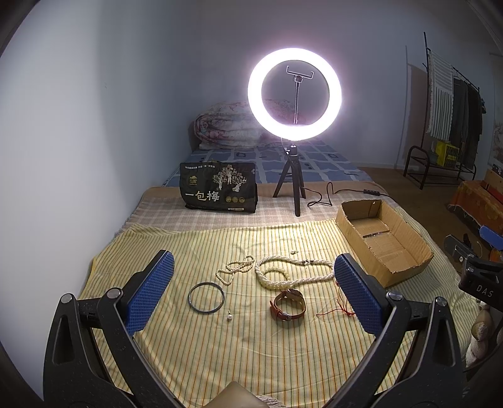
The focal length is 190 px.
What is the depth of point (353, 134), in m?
1.719
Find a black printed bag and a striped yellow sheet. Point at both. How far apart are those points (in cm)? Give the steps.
Black printed bag: at (220, 186), depth ≈ 56.2 cm
Striped yellow sheet: at (297, 362), depth ≈ 21.2 cm
Difference in the image plane ≈ 33.0 cm
Depth difference = 56.2 − 21.2 = 35.0 cm
Total distance = √(difference in the image plane² + depth difference²) = √(33.0² + 35.0²) = 48.1 cm
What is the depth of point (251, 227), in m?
0.510
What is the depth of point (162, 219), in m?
0.548
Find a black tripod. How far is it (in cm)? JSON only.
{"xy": [292, 163], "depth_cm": 55.2}
